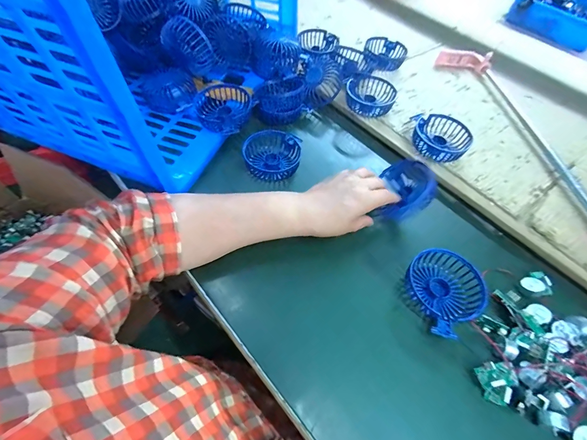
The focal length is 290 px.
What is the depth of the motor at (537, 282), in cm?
38.4
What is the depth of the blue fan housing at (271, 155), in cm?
47.7
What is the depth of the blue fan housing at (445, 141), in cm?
49.2
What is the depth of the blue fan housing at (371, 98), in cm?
54.6
